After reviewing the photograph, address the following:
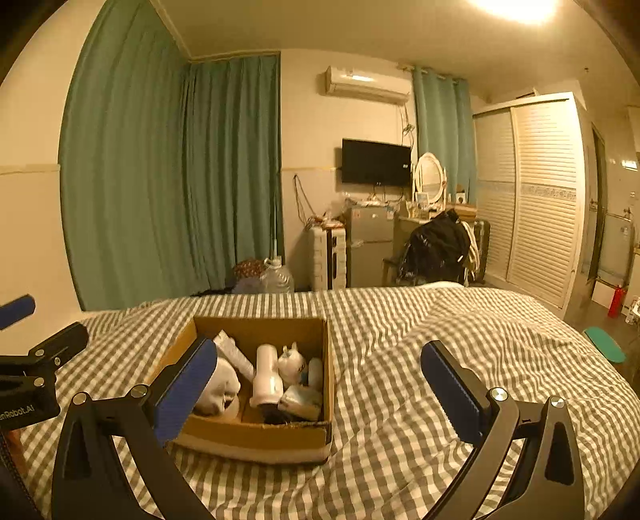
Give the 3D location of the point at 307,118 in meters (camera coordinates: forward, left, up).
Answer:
(2.072, 0.123, 1.450)

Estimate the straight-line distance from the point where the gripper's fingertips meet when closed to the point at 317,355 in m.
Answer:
0.275

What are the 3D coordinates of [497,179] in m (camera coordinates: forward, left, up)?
(2.103, -1.987, 0.992)

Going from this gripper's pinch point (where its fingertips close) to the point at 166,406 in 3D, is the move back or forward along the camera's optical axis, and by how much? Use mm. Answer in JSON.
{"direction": "back", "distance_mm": 66}

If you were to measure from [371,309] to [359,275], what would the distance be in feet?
5.267

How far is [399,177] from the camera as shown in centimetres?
231.4

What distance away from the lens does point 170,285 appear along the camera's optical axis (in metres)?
1.604

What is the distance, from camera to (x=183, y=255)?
6.579ft

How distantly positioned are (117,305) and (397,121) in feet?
9.364

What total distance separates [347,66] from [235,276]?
8.211ft

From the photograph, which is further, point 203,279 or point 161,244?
point 203,279

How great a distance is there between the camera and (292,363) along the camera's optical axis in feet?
1.112

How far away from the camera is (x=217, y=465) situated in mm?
215

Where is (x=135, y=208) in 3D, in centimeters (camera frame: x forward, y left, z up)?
(112.5, 108.8, 35.0)

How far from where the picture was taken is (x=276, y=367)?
13.37 inches

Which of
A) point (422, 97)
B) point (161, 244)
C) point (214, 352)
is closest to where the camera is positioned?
point (214, 352)

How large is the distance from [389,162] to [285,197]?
1093 mm

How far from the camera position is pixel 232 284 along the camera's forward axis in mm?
2427

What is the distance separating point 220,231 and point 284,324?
2.153 m

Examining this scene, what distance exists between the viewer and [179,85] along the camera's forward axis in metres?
1.529

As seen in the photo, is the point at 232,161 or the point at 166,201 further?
the point at 232,161

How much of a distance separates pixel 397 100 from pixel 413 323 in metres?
2.549

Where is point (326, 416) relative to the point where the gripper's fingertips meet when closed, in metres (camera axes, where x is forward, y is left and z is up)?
(0.094, -0.006, -0.118)

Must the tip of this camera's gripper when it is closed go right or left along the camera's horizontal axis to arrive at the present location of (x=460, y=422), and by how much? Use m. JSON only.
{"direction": "right", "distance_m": 0.051}

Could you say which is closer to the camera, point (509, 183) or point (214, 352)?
point (214, 352)

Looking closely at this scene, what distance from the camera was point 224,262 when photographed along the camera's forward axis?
2.360 m

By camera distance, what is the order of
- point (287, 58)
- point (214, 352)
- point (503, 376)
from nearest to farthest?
point (214, 352) → point (503, 376) → point (287, 58)
